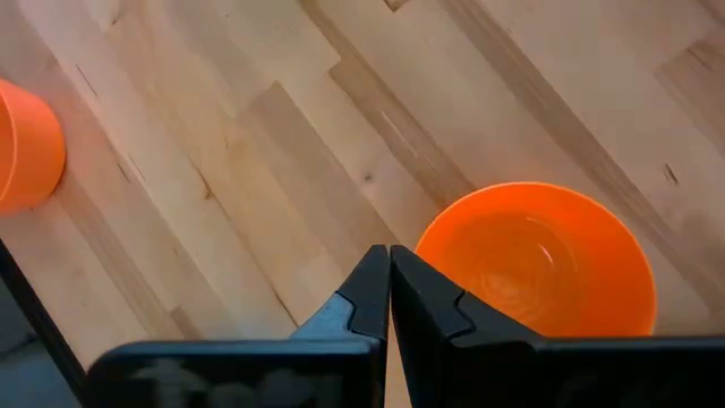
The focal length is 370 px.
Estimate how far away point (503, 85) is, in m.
0.224
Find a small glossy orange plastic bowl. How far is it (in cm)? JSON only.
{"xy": [31, 136], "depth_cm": 25.8}
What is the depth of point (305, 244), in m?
0.256
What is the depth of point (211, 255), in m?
0.271
